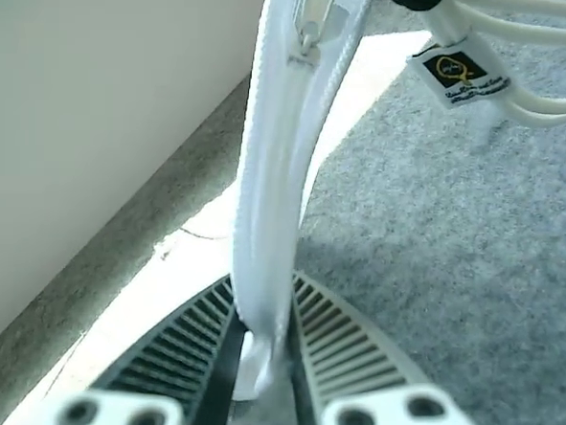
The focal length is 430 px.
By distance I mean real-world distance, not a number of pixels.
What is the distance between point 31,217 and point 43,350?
13.8 centimetres

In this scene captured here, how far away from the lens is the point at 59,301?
414mm

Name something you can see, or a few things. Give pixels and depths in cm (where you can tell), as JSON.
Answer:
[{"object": "white zipper band", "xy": [269, 198]}, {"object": "small tag", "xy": [457, 68], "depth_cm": 15.0}]

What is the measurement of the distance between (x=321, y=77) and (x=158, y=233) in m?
0.326

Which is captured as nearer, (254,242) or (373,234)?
(254,242)

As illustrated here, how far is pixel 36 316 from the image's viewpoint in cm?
41.8

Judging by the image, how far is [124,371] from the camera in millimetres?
84

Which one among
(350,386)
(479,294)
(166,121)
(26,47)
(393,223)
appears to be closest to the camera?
(350,386)

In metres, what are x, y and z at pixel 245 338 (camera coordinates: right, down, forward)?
(-0.010, 0.033, 0.114)

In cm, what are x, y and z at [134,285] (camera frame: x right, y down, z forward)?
(-12.8, 6.3, 37.1)

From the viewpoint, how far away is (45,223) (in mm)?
446

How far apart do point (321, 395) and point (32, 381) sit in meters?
0.365

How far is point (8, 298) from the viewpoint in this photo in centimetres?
44.6

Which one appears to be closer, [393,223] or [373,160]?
[393,223]

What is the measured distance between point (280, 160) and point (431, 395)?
60 millimetres

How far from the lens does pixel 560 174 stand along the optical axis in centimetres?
24.4

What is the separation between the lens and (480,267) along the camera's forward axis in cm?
23.3

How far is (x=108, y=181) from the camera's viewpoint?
1.551 ft
